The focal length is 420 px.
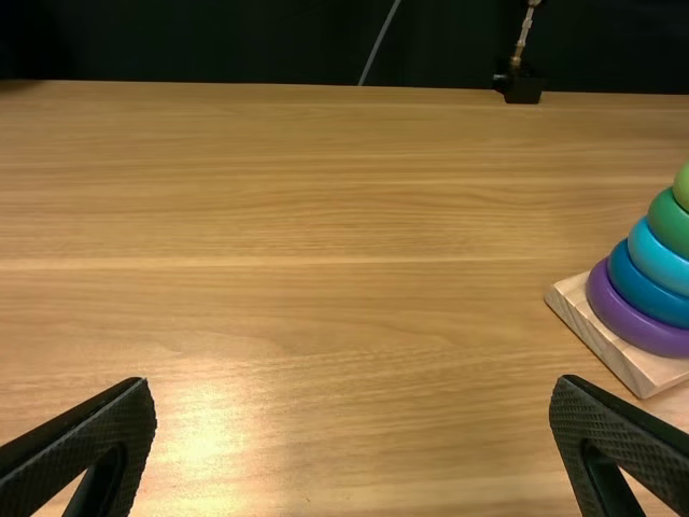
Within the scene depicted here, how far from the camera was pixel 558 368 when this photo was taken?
25.2cm

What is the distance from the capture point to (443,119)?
0.511 meters

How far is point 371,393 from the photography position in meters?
0.234

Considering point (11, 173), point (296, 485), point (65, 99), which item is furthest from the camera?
point (65, 99)

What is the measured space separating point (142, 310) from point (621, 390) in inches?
11.65

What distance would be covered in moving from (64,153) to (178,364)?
0.974 feet

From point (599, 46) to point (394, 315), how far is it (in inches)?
21.45

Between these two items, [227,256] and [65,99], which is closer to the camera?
[227,256]

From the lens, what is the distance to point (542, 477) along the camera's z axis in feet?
0.668

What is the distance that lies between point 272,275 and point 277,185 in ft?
0.382

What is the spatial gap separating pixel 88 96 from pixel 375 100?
356mm

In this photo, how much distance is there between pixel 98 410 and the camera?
7.0 centimetres

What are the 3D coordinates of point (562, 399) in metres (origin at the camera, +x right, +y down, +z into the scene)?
(0.040, 0.026, 0.077)

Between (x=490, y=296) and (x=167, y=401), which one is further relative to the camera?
(x=490, y=296)

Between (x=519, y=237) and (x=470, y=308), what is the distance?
0.323ft

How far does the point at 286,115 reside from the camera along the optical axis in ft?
1.635

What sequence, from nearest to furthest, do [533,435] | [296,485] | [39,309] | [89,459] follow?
[89,459], [296,485], [533,435], [39,309]

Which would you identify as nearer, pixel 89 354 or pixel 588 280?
pixel 89 354

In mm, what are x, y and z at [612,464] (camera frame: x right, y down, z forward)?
(41, 33, 65)

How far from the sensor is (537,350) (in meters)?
0.261

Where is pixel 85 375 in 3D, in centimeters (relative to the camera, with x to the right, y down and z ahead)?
(-14.7, 6.7, 23.4)

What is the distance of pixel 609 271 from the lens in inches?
10.04

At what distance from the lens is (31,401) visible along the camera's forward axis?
0.724 feet
